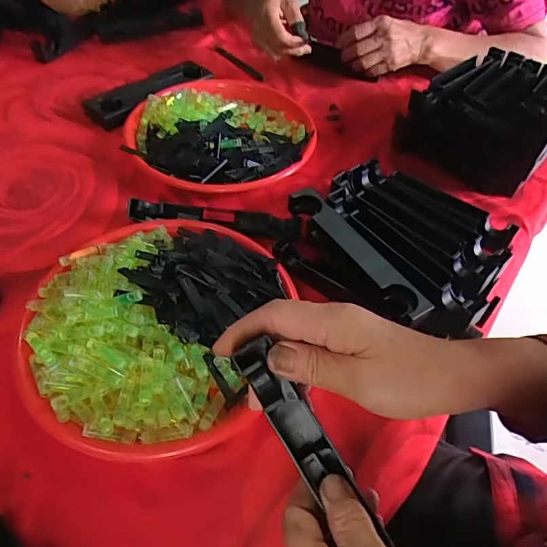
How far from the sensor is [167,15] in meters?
0.896

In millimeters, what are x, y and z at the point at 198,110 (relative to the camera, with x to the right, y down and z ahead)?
(-106, -230, 657)

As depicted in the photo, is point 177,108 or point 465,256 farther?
point 177,108

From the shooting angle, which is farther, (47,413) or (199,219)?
(199,219)

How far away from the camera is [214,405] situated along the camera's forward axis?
0.404 m

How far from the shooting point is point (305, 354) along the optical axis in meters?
0.278

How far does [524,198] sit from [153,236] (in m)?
0.476

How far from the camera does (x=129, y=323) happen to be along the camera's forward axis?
410mm

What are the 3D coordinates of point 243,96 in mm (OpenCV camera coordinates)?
(-46, -268, 707)

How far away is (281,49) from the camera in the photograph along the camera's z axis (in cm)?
69.7

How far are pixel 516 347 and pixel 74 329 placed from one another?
1.112ft

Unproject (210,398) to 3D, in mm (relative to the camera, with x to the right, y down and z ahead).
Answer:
(-56, 110, 412)

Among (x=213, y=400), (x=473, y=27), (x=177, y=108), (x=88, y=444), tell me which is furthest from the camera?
(x=473, y=27)

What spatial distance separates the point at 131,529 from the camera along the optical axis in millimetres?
349

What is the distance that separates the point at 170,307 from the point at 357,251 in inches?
7.64

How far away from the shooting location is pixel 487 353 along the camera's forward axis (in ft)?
0.914

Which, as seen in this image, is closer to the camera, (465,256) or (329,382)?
(329,382)

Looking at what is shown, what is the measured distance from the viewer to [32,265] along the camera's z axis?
515 millimetres

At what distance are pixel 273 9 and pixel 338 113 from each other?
177mm

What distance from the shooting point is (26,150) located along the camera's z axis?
62.7 centimetres

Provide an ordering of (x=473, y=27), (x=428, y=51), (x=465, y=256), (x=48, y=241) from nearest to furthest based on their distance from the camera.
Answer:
(x=465, y=256)
(x=48, y=241)
(x=428, y=51)
(x=473, y=27)

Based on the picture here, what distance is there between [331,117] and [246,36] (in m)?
0.255

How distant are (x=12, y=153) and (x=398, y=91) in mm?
602
